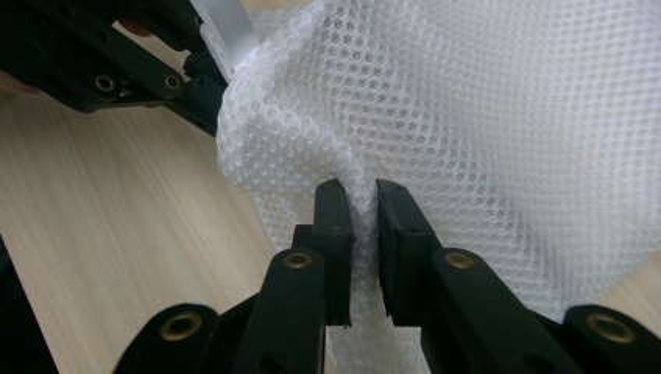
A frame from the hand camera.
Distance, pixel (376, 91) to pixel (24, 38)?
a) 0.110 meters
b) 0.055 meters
a)
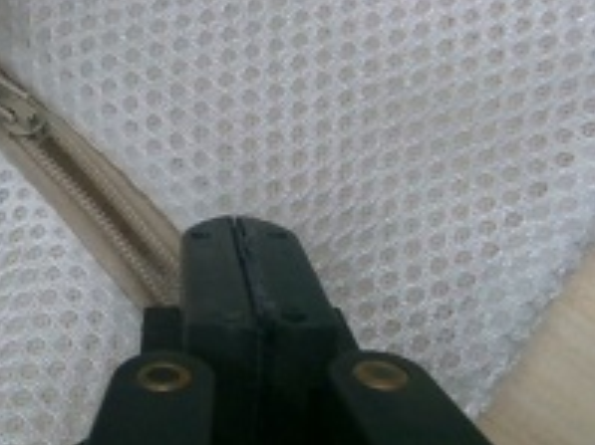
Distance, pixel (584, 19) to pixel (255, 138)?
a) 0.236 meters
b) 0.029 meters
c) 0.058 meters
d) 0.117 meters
c)
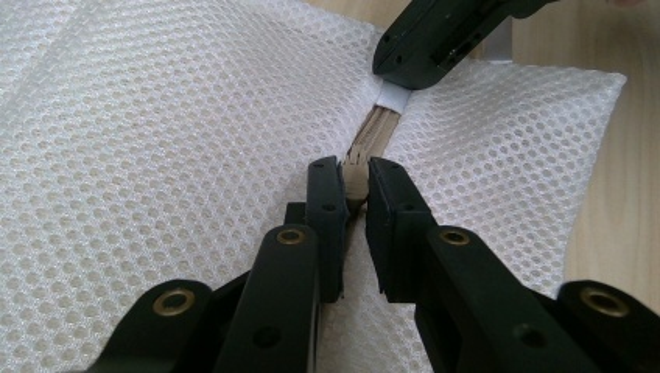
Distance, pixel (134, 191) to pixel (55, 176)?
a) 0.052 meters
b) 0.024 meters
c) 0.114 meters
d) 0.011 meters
b)
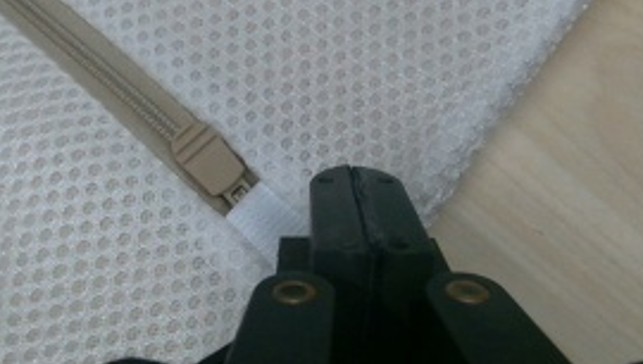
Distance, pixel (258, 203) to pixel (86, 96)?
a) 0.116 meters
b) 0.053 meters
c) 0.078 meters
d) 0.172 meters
b)
